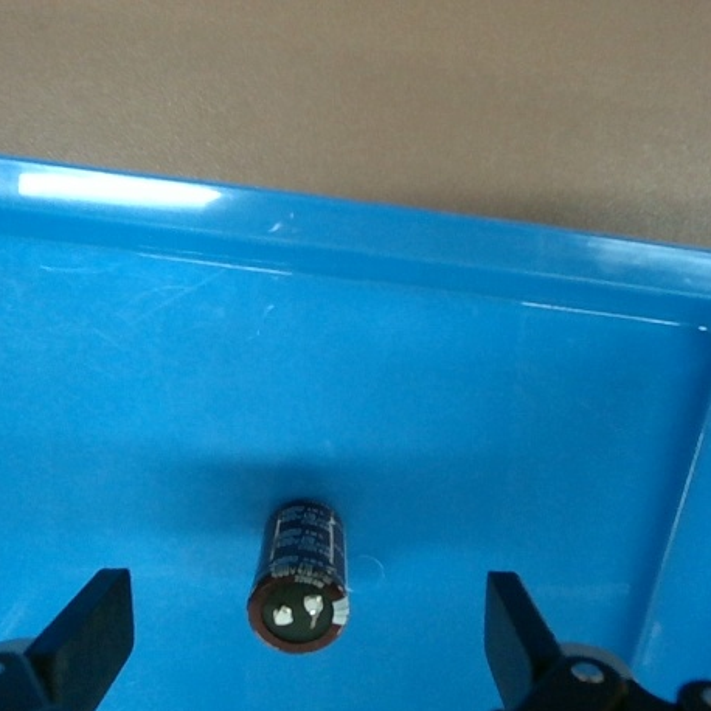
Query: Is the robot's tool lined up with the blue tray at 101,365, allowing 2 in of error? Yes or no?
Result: No
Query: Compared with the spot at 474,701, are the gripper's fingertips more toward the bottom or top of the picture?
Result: Top
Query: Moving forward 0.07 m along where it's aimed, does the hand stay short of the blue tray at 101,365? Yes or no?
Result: No
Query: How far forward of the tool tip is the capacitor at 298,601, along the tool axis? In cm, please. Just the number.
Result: 1.2
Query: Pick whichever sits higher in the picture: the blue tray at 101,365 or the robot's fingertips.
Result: The blue tray at 101,365
